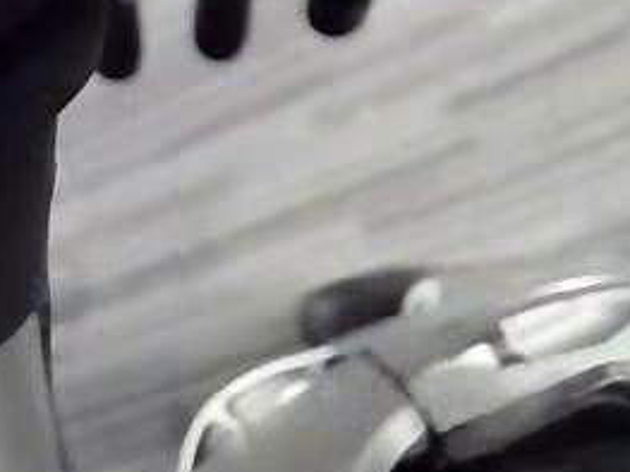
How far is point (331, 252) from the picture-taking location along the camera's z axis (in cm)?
58.2

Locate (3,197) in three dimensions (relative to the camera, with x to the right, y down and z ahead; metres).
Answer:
(-0.026, -0.003, 0.056)

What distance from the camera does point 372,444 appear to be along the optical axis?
0.084 metres

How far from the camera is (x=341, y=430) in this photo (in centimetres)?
9.1

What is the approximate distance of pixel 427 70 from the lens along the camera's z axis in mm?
576

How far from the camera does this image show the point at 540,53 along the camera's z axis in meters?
0.567

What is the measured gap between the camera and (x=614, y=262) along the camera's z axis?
55.8 cm

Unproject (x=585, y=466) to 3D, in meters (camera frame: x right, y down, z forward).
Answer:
(0.025, 0.022, 0.081)

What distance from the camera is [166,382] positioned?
59.8 centimetres

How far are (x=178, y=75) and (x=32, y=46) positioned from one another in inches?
22.51

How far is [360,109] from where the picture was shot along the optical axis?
582mm

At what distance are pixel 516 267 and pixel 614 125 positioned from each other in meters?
0.121

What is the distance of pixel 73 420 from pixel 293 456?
0.572m

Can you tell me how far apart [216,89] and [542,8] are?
254mm

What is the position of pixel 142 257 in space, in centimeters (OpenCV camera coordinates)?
(-14.6, 1.9, 60.4)

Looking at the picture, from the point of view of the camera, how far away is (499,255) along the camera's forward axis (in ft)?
1.859
